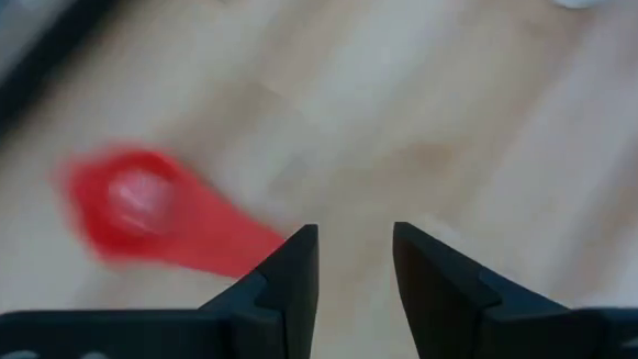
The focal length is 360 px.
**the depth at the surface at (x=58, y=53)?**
The distance between the lens and the surface at (x=58, y=53) is 22.2 cm.

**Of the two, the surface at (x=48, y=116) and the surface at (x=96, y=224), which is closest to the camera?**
In the depth comparison of the surface at (x=48, y=116) and the surface at (x=96, y=224), the closer one is the surface at (x=96, y=224).

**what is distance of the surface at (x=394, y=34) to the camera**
The estimated depth of the surface at (x=394, y=34) from the camera is 24.3 cm.

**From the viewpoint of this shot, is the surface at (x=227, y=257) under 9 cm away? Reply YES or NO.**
NO

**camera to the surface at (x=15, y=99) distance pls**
The distance from the camera to the surface at (x=15, y=99) is 22.0 cm.

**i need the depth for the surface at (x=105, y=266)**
The distance from the camera to the surface at (x=105, y=266) is 21.6 cm.

